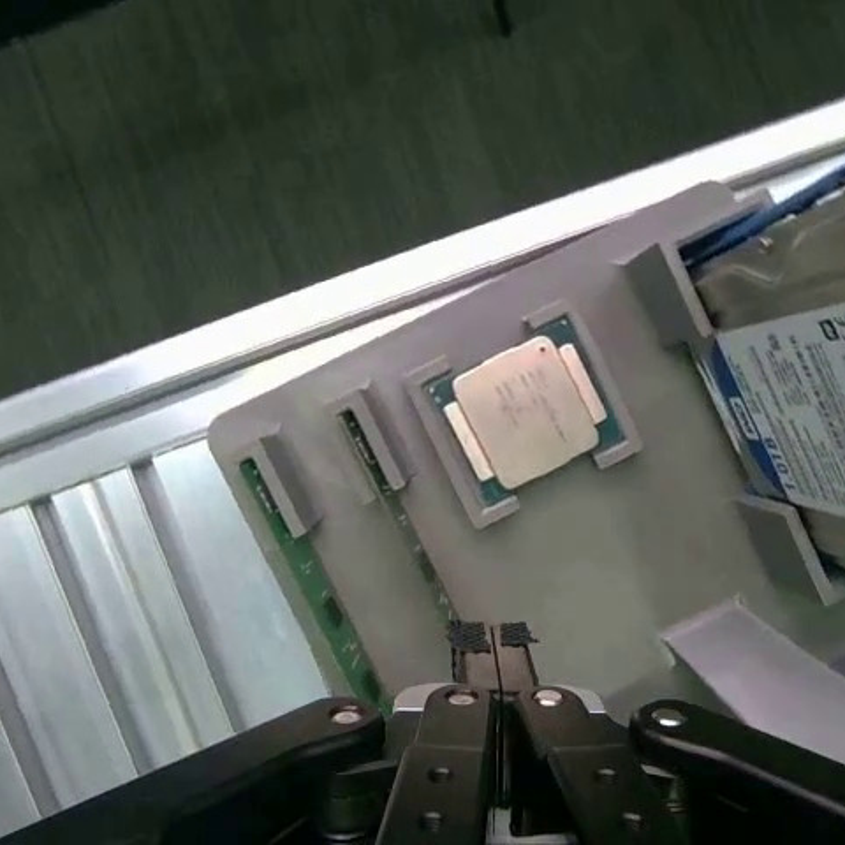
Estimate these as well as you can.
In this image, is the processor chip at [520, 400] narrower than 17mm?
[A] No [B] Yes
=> [A] No
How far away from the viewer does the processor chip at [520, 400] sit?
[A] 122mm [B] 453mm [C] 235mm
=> [C] 235mm
